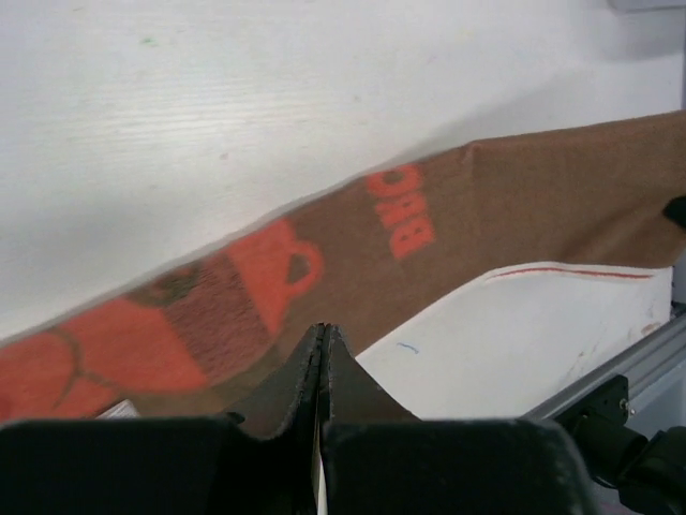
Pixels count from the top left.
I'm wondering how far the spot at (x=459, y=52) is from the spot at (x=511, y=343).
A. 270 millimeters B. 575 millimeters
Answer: A.
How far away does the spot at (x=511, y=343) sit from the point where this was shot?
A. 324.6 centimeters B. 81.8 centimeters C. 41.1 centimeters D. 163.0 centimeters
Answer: C.
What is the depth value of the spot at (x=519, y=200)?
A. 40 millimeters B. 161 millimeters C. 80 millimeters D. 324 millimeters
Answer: D.
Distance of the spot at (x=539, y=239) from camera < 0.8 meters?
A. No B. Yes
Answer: B.
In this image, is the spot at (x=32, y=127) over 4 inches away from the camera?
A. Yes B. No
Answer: A.
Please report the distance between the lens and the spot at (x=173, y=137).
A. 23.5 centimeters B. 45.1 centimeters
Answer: A.
